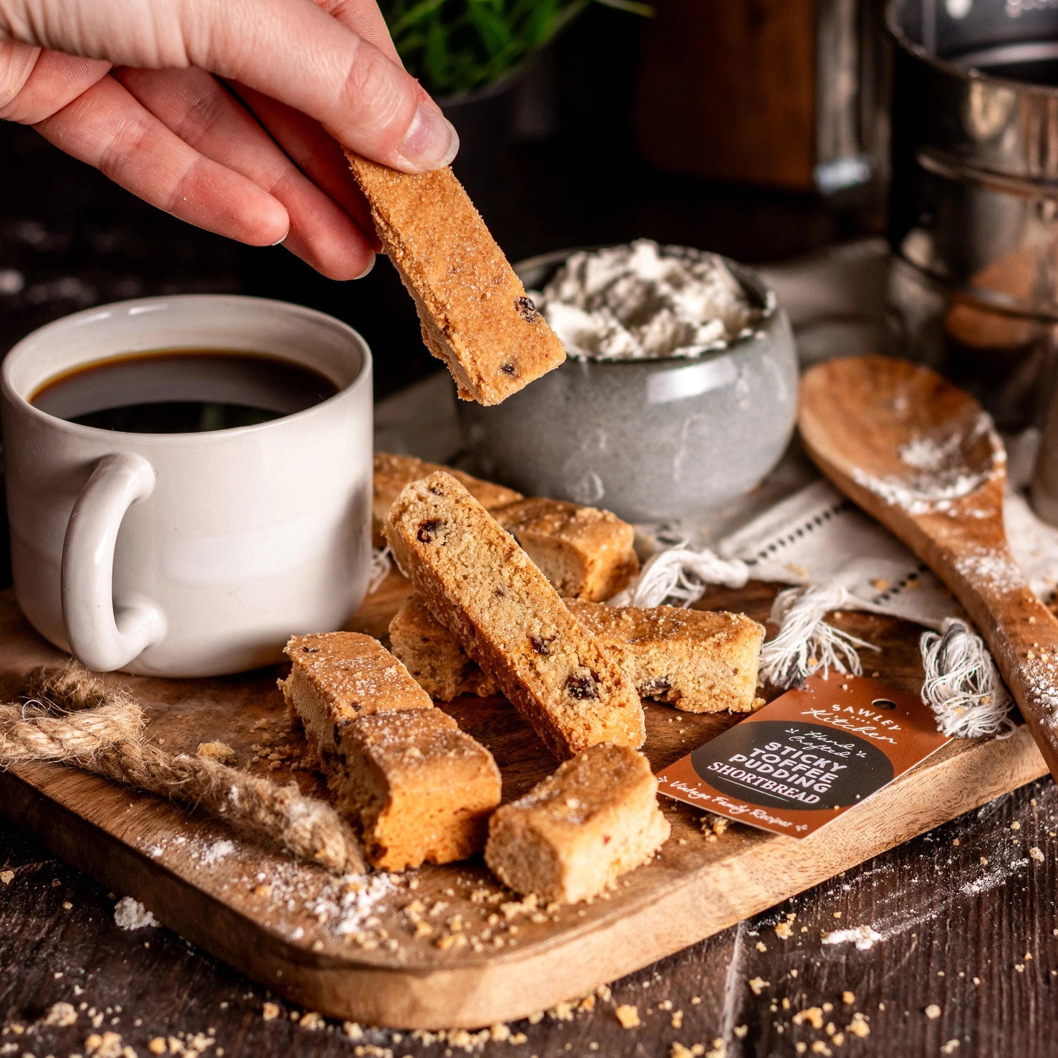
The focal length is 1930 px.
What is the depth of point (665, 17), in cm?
77.6
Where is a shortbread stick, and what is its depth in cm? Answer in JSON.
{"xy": [627, 636], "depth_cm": 47.3}
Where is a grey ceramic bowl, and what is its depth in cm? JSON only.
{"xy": [645, 421], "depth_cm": 53.2}
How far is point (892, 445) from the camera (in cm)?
58.6
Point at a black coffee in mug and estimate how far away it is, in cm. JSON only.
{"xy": [182, 392], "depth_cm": 49.5}
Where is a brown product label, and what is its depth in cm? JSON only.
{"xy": [806, 756], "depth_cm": 44.9}
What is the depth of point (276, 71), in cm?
43.7
